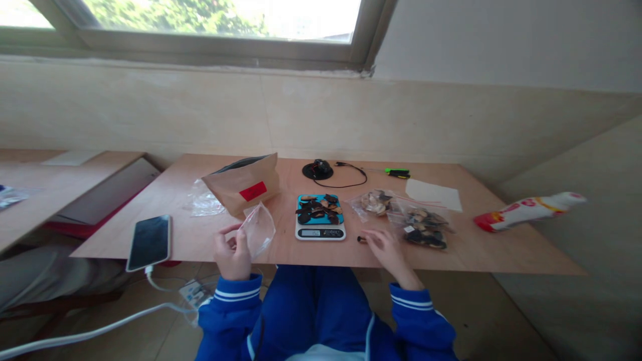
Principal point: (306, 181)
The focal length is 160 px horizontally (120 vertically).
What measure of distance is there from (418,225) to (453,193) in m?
0.276

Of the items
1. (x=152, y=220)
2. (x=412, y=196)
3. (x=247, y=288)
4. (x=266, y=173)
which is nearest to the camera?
(x=247, y=288)

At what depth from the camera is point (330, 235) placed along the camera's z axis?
0.425 metres

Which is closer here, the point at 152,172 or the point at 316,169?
the point at 316,169

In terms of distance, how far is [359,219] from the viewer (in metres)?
0.474

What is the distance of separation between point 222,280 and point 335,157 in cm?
61.8

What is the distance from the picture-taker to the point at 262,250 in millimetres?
307

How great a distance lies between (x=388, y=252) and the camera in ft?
1.091

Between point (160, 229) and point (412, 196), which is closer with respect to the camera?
point (160, 229)

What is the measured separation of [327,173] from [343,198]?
0.504 ft

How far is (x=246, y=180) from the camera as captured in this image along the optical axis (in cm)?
36.8

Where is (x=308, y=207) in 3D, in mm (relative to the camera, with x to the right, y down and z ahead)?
(5, 100, 462)

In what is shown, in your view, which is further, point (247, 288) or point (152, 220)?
point (152, 220)

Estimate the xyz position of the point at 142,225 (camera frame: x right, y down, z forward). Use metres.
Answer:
(-0.439, 0.156, 0.428)

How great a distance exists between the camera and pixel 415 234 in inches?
16.33

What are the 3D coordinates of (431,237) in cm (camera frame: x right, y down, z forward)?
(32.2, 19.3, 41.1)

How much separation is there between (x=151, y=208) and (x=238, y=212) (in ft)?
0.854

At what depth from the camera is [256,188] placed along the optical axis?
1.346ft

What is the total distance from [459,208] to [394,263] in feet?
1.277

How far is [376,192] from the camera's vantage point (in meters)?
0.505

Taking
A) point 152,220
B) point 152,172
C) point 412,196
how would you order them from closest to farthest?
point 152,220, point 412,196, point 152,172

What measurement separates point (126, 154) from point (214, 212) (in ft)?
1.872

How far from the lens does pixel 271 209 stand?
0.506 m
